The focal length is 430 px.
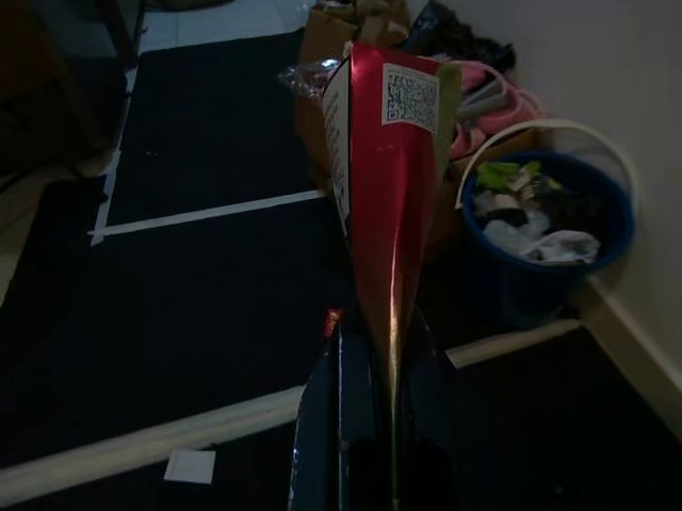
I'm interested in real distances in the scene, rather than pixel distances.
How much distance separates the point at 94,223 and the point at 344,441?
137.4 centimetres

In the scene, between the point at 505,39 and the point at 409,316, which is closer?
the point at 409,316

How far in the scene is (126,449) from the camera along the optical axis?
2.676 ft

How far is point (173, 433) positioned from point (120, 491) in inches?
4.68

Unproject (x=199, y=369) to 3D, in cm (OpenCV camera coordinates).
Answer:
(-29.7, 25.2, 91.3)

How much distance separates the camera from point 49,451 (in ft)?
2.714

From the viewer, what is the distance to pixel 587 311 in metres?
0.928

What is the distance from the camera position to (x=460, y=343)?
921mm

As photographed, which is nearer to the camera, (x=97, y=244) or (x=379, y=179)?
(x=379, y=179)

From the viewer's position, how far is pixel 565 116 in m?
0.901

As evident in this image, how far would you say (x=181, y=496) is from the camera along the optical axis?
29.76 inches

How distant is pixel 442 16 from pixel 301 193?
1.942 ft

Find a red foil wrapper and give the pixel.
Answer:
(388, 161)

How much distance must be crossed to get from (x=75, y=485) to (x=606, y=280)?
1085 mm

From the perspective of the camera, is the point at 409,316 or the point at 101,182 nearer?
the point at 409,316

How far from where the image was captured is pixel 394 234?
0.088 meters

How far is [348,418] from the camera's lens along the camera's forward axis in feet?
0.229

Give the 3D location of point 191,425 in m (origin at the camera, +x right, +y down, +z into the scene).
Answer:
(-0.288, 0.337, 0.836)
